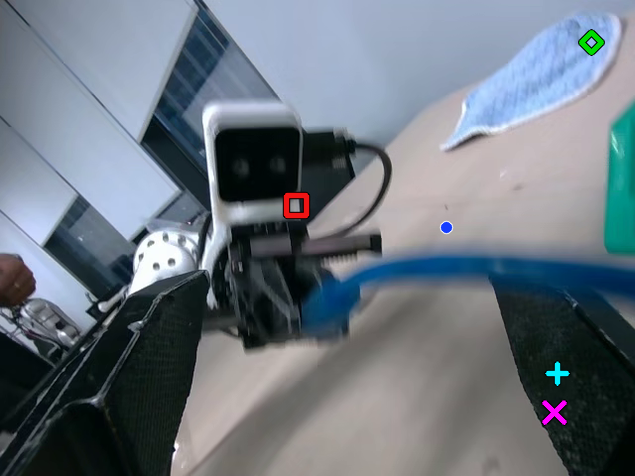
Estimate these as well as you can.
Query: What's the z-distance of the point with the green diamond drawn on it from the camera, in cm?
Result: Estimated at 43.8 centimeters.
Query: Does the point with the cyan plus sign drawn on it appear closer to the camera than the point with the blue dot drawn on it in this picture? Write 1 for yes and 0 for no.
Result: 1
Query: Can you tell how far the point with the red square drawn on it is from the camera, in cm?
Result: Around 20.9 centimeters.
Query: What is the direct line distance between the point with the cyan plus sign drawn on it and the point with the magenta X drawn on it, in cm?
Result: Somewhere around 0.8 centimeters.
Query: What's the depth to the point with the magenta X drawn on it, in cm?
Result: 7.5 centimeters from the camera.
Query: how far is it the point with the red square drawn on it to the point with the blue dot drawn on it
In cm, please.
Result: They're about 21.1 centimeters apart.
